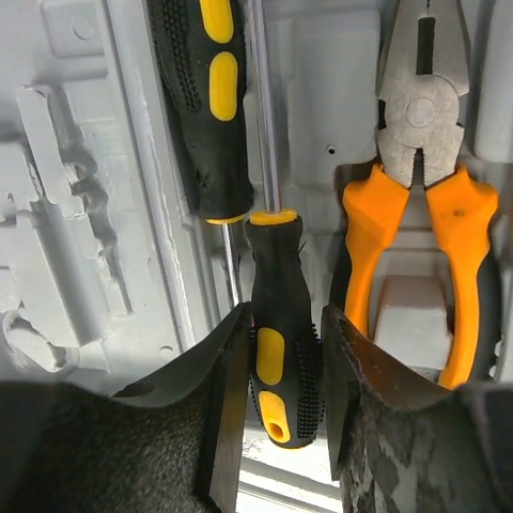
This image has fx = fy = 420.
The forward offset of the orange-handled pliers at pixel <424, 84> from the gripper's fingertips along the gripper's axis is 2.6 centimetres.
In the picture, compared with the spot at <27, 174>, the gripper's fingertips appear lower.
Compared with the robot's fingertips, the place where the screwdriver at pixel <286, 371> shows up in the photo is lower.
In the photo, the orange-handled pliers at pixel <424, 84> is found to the right of the gripper.
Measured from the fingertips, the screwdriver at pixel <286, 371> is 2.3 centimetres away.
